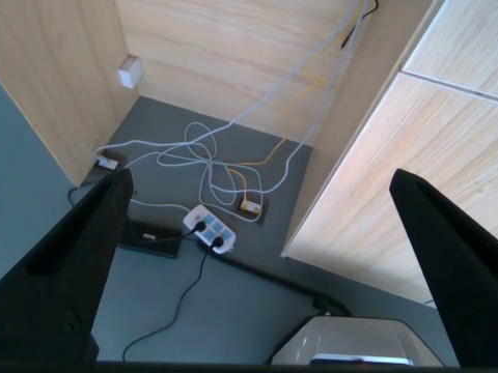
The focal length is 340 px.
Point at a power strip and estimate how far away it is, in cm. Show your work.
Pixel: (211, 230)
Endpoints: (189, 212), (232, 249)
Size in the image = sqrt((232 - 189)^2 + (249 - 212)^2) = 57 px
Actual size ≈ 18.3 cm
Depth = focal length * actual size / size in the image = 340 * 18.3 / 57 = 109.2 cm
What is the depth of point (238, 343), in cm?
97.6
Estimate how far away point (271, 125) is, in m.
1.248
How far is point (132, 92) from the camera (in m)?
1.262
